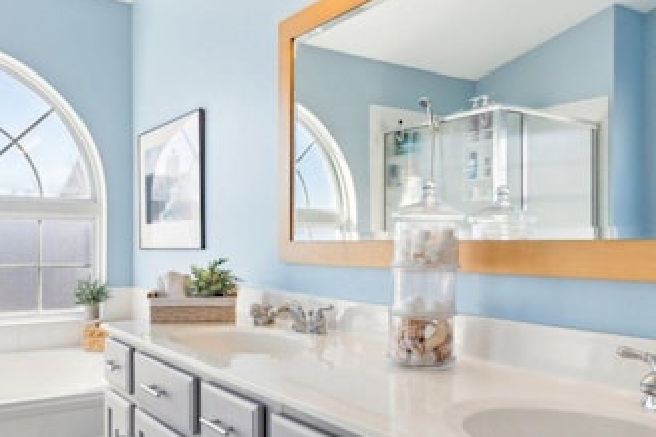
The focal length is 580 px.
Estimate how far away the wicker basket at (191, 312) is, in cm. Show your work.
Endpoints: (148, 310), (236, 310)
True span ≈ 32.8 cm
Apparent span = 236 - 148 = 88 px
Distance = focal length × true span / apparent span = 580 × 32.8 / 88 = 216.2 cm
